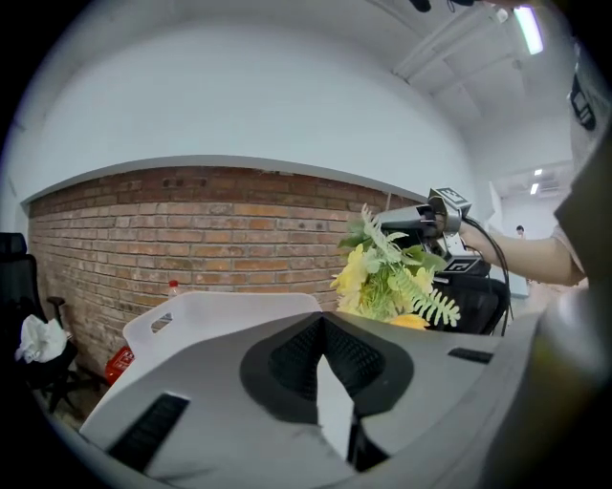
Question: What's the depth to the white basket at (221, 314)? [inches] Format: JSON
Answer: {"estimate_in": 12.8}

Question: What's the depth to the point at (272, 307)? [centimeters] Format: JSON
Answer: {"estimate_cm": 36.1}

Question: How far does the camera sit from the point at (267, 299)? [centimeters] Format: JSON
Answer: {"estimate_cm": 36.0}

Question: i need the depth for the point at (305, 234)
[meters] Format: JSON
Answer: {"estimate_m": 0.654}

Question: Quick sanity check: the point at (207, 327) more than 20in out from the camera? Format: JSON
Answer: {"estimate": false}

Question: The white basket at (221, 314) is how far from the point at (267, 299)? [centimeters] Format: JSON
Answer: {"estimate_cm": 13.6}

